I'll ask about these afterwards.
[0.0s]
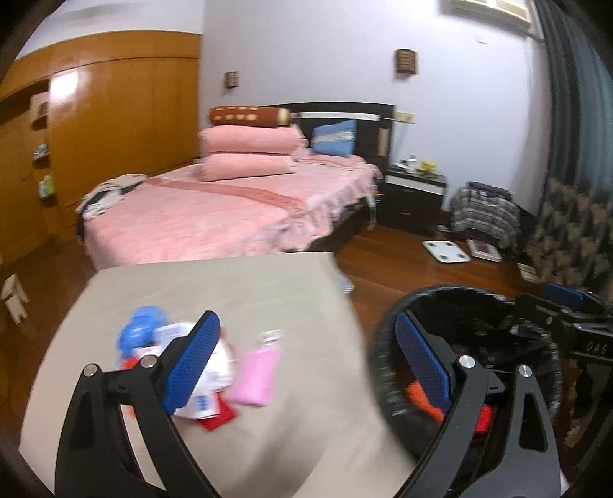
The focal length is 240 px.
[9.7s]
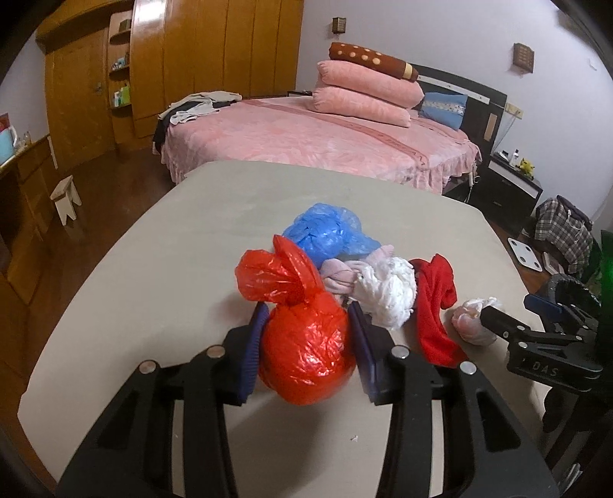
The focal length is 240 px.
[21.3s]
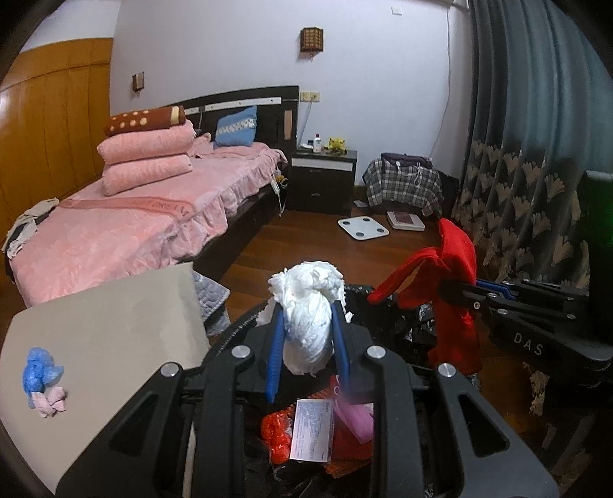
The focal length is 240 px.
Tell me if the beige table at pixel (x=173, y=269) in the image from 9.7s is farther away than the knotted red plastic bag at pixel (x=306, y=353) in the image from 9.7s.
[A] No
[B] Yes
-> B
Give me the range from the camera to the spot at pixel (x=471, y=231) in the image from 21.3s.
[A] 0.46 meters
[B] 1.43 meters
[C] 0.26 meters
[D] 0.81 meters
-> B
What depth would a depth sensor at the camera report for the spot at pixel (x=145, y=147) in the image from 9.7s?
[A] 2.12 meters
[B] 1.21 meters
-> A
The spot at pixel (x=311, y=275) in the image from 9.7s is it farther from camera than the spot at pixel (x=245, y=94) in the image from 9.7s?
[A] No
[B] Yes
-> A
